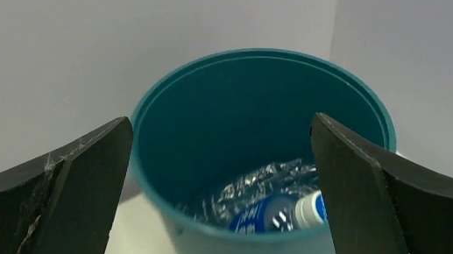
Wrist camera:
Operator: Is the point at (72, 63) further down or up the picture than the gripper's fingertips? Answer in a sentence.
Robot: The point at (72, 63) is further up in the picture.
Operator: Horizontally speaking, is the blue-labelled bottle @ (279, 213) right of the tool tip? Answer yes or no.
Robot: yes
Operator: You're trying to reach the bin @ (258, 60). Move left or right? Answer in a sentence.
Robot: Compared with the jaws, the bin @ (258, 60) is off to the right.
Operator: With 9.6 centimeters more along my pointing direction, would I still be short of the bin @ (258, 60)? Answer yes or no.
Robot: yes
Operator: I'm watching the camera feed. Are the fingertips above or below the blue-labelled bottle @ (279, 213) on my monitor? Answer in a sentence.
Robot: The fingertips appear above the blue-labelled bottle @ (279, 213) in the picture.
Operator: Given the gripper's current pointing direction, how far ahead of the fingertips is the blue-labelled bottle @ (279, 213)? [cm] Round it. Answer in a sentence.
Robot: Depth-wise, along the approach, the blue-labelled bottle @ (279, 213) lies in front of the fingers by 2 centimeters.
